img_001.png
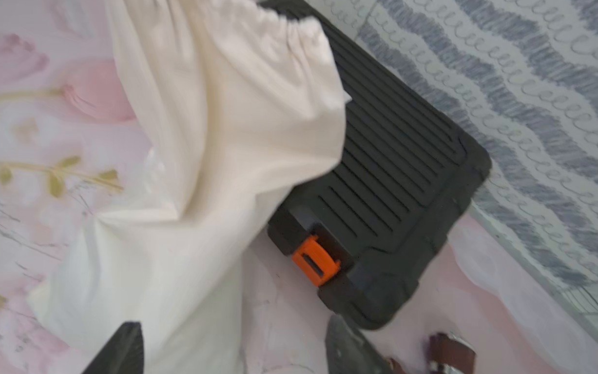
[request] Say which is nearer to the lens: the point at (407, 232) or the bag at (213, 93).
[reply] The bag at (213, 93).
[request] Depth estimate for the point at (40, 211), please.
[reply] Approximately 11.2 inches.
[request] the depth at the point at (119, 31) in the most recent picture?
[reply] Approximately 5.1 inches.
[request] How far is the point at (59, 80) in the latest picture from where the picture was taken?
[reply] Approximately 14.0 inches.
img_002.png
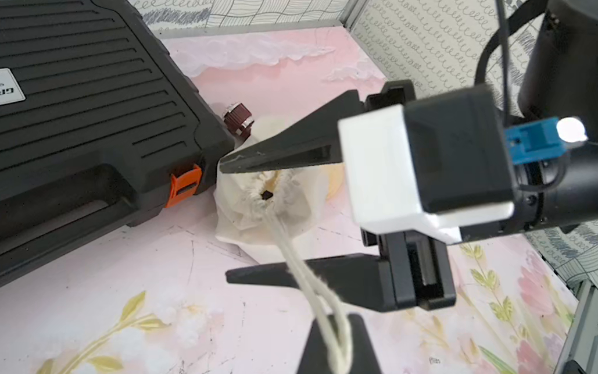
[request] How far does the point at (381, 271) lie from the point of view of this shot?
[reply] Approximately 7.1 inches.
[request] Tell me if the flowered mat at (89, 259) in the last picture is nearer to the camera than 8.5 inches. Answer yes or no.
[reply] No.
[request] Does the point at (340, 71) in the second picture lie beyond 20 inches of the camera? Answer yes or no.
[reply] Yes.
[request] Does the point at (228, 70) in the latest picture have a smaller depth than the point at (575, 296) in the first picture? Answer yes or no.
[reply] No.
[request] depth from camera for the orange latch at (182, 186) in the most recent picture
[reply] Approximately 17.1 inches.
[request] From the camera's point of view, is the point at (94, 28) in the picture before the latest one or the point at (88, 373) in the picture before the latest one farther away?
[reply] The point at (94, 28) in the picture before the latest one.
